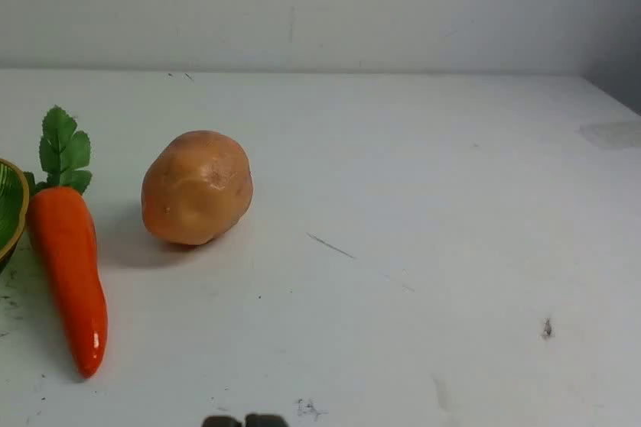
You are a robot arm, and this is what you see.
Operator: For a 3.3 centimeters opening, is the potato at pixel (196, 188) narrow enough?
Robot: no
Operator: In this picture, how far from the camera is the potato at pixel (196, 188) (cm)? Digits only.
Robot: 41.0
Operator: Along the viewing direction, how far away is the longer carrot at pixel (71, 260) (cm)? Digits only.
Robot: 38.2
